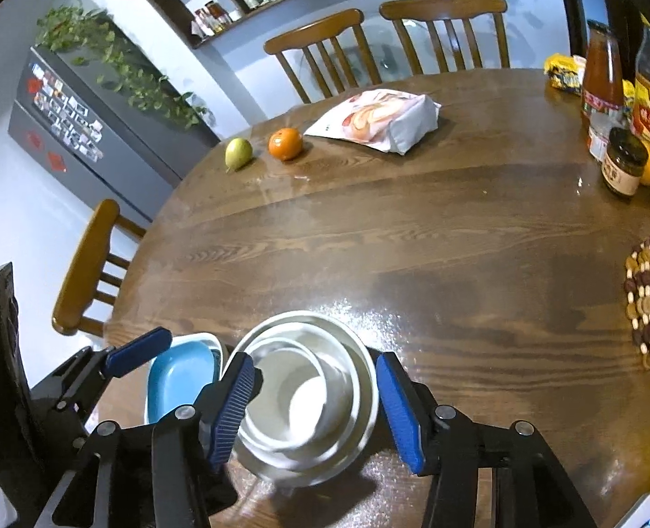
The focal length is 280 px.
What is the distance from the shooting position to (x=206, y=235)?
47.2cm

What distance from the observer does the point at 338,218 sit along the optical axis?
13.81 inches

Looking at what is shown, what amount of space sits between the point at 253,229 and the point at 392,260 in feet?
0.739

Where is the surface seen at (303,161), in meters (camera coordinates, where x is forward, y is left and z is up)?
(0.458, 0.036, 0.174)

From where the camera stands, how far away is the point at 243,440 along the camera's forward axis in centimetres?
19.1

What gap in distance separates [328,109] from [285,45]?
0.731 metres

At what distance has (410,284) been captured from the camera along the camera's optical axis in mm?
265

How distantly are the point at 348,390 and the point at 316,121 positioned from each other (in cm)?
51.4

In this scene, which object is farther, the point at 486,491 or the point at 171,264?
the point at 171,264

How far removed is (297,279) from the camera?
0.327 m

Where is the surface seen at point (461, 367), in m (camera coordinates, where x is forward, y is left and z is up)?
(0.204, -0.115, -0.084)

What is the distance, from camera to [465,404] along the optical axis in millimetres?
186

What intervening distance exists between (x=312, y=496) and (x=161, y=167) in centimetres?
142.6

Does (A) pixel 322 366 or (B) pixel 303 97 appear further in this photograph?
(B) pixel 303 97

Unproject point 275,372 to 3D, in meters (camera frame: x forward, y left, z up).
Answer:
(0.239, 0.044, -0.097)

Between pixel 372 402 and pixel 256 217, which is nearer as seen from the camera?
pixel 372 402

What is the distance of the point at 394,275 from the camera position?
27.8 cm

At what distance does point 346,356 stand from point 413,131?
0.993 feet

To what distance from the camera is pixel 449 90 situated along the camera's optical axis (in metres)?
0.416

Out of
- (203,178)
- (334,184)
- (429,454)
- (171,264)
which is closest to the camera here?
(429,454)

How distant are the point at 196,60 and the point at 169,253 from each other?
44.93 inches

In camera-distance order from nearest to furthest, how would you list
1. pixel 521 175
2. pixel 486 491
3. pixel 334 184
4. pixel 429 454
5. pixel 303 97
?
pixel 429 454, pixel 486 491, pixel 521 175, pixel 334 184, pixel 303 97

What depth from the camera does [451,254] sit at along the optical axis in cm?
26.2
